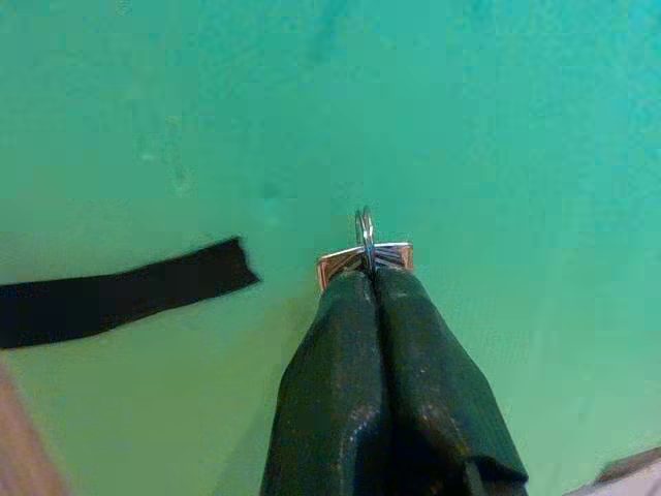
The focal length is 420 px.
Find out if the spot at [322, 296] is farther than 4 cm from the camera
Write 1 for yes and 0 for no.

1

farther from camera: the spot at [411, 197] or the spot at [574, 187]?

Of the spot at [411, 197] and the spot at [574, 187], the one sitting further away is the spot at [574, 187].

What distance is the keys at [364, 256] from the camera at?

The keys at [364, 256] sits 11.3 cm from the camera.

How do the spot at [593, 59] and the spot at [120, 150] compare, which is closer to the camera?

Between the spot at [593, 59] and the spot at [120, 150], the one more in the foreground is the spot at [120, 150].

Which has the larger distance to the camera, the spot at [374, 247] or the spot at [119, 133]?

Looking at the spot at [374, 247] and the spot at [119, 133], the one further back is the spot at [374, 247].

